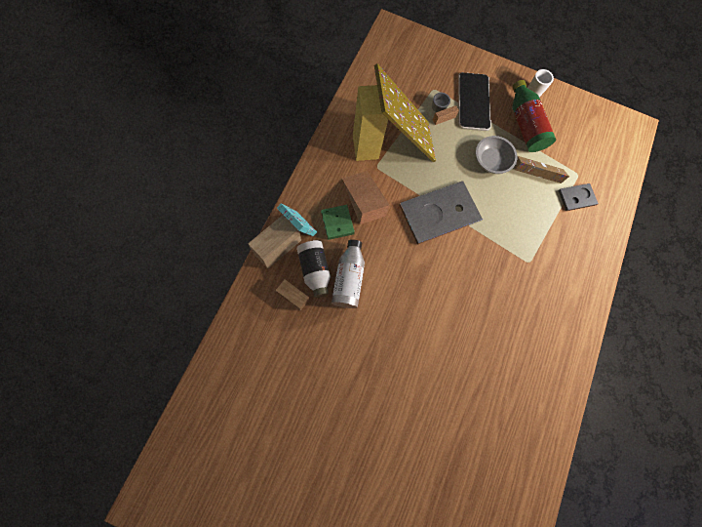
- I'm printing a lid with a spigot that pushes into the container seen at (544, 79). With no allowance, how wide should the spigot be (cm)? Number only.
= 4
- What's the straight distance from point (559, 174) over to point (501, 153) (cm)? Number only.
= 14
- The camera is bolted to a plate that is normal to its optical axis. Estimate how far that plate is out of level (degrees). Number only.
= 16
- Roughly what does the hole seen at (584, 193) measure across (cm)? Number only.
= 3
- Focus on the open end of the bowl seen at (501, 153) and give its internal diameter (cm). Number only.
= 9
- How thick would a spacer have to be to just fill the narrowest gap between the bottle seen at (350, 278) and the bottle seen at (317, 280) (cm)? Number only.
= 1
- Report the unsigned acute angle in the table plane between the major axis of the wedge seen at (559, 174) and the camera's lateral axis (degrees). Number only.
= 16
